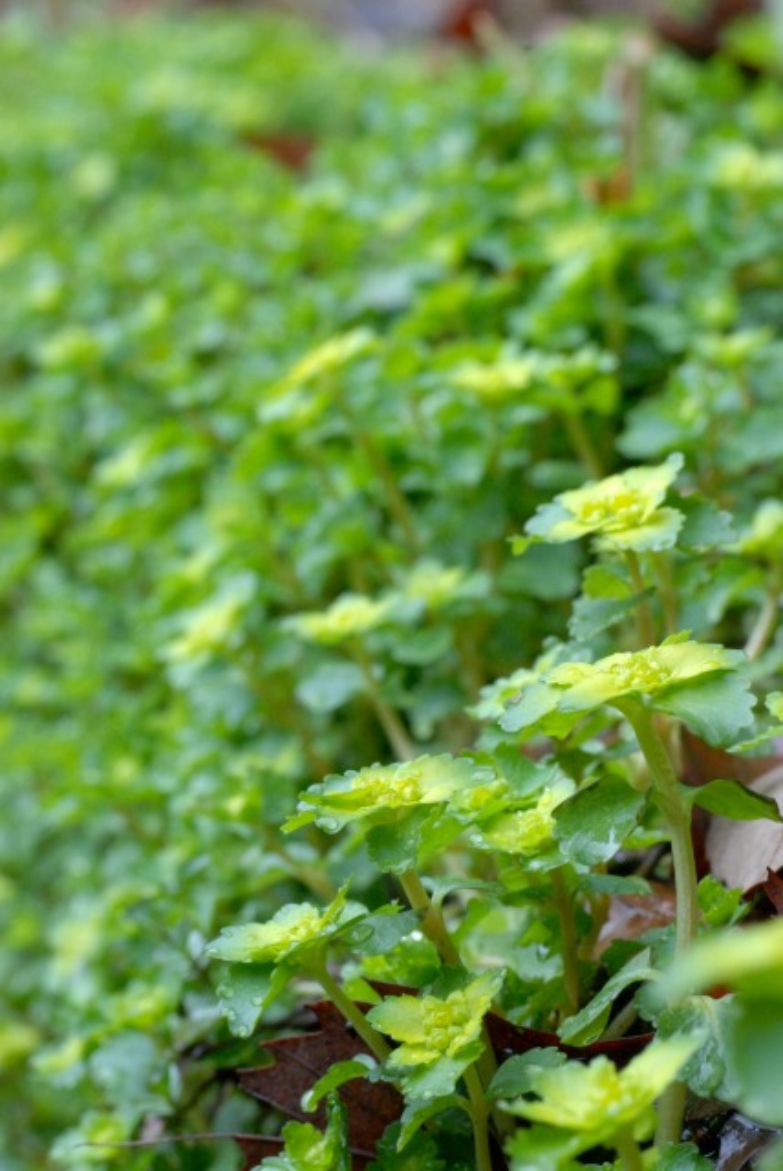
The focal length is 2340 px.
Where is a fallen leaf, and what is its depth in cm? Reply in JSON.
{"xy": [313, 1067], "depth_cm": 37.9}
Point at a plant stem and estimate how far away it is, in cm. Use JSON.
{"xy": [683, 879], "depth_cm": 34.3}
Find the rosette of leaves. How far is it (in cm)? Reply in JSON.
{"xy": [643, 688], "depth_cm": 33.2}
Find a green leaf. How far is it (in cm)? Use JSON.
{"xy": [708, 1038], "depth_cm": 32.5}
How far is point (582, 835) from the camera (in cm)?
34.1
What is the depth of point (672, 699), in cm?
33.4
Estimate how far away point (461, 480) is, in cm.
50.6
